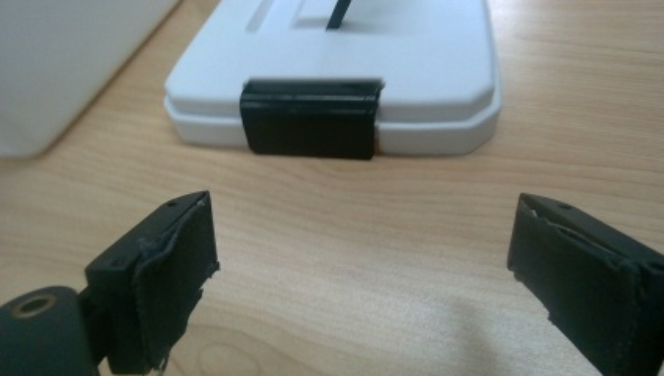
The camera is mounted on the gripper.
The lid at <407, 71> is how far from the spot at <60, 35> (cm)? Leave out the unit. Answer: 20.9
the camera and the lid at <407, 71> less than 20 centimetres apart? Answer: yes
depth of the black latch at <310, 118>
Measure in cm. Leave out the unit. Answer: 16.5
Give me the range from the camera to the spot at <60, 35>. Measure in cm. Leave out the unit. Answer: 20.5
